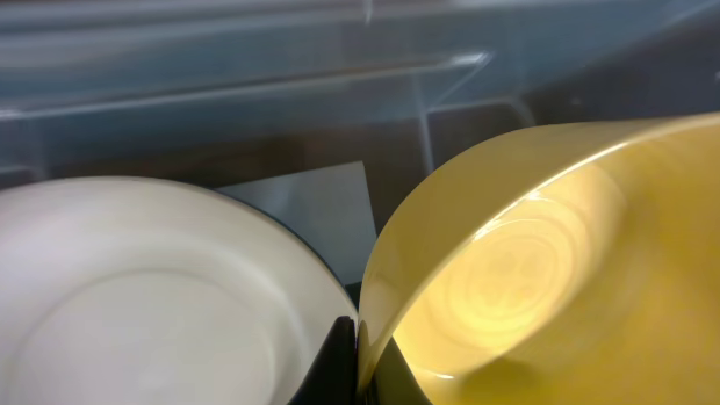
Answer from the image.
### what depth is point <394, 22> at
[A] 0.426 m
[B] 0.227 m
B

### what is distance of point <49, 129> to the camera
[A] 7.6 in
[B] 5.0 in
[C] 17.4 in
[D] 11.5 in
A

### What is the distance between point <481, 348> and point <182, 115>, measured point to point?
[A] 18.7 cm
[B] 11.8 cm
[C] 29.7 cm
A

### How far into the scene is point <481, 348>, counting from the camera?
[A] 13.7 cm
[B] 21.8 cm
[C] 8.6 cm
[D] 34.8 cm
A

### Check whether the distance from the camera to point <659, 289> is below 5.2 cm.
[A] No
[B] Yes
A

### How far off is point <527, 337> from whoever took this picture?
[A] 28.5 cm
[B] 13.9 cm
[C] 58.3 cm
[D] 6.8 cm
B

